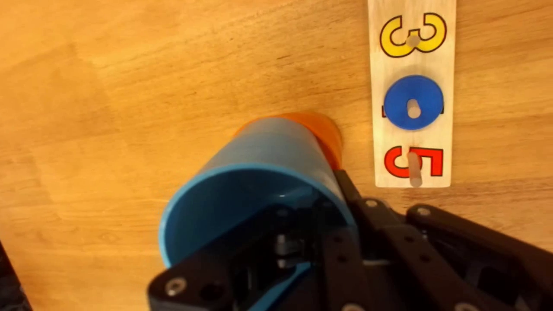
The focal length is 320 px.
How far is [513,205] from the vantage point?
241 mm

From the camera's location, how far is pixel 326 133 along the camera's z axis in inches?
8.97

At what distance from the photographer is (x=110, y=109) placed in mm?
346

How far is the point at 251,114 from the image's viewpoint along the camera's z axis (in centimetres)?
29.1

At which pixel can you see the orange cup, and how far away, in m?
[328, 131], 0.234 m

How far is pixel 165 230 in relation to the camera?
5.06 inches

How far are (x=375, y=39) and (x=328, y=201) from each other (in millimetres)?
148

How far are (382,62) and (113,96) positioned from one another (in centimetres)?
27.6

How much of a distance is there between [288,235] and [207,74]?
8.57 inches

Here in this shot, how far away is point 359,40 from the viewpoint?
241 mm

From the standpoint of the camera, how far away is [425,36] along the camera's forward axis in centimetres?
21.4

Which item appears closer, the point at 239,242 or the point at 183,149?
the point at 239,242

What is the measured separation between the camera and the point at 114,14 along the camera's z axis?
1.013 feet

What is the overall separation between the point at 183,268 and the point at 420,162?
0.673 feet

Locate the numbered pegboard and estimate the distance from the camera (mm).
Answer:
[412, 65], 222 mm

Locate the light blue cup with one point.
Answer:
[268,149]

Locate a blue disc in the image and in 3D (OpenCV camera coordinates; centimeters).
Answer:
(398, 103), at (8.5, -3.8, 22.3)

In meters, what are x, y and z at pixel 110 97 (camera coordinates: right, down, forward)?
(-0.180, -0.064, 0.342)

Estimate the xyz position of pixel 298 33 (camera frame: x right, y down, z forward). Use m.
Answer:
(0.017, -0.099, 0.255)

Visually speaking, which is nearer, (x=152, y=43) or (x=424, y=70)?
(x=424, y=70)

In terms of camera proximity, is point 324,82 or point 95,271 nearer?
point 324,82
